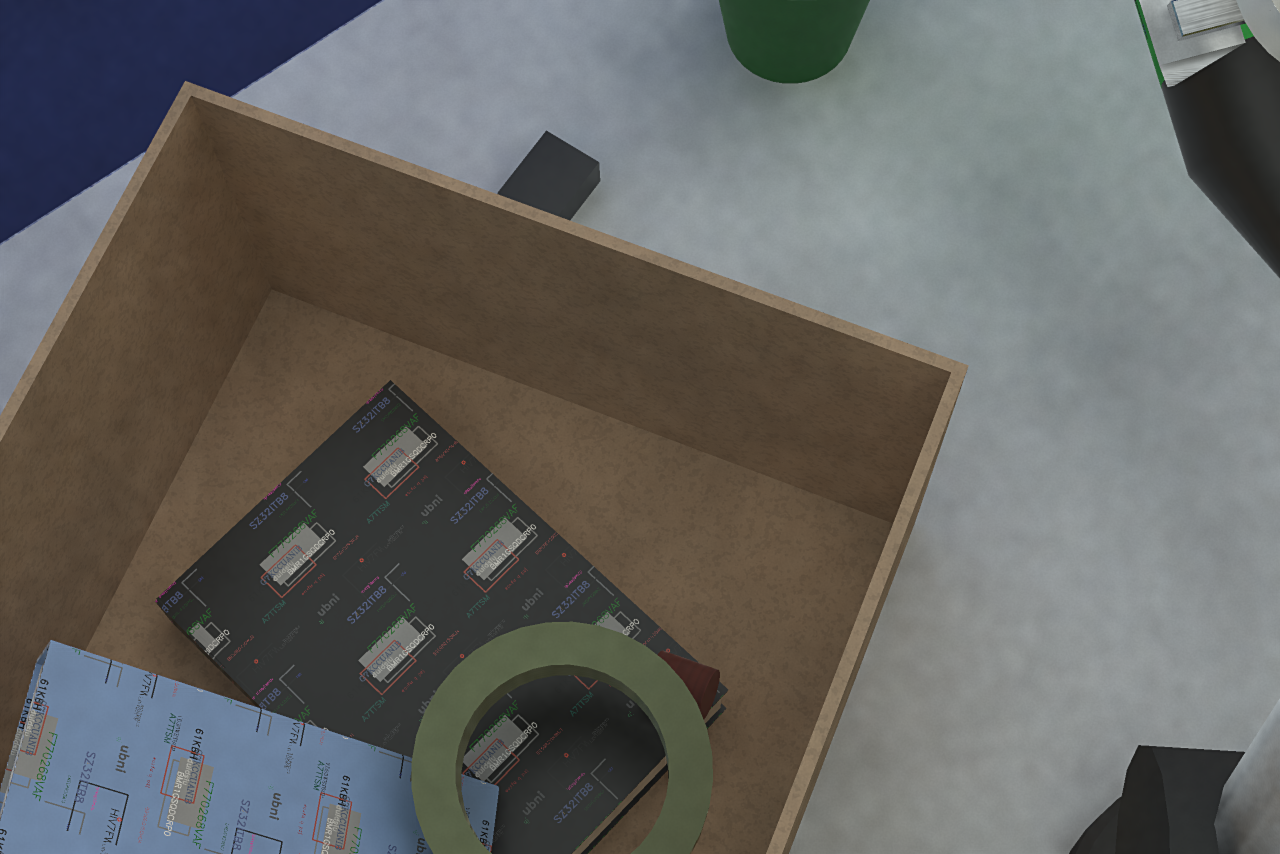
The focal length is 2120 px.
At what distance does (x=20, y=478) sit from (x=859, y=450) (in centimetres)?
31.3

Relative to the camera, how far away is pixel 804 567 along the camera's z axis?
873mm

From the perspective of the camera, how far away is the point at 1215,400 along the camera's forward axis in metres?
0.901

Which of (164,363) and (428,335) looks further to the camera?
(428,335)

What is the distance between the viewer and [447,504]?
852 millimetres

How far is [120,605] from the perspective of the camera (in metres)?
0.871

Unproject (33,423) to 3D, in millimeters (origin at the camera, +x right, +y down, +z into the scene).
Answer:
(-212, -1, 739)

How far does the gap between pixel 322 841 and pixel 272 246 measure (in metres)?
0.258

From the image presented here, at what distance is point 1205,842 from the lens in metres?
0.669

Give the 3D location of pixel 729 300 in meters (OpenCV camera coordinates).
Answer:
(0.031, -0.044, 0.742)

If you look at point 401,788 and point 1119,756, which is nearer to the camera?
point 401,788

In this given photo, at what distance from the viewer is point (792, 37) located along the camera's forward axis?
35.78 inches

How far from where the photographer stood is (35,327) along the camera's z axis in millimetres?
920

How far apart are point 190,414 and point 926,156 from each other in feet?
1.121

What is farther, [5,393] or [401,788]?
[5,393]

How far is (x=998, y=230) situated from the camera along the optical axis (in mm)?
931

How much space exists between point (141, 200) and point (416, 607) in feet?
0.636
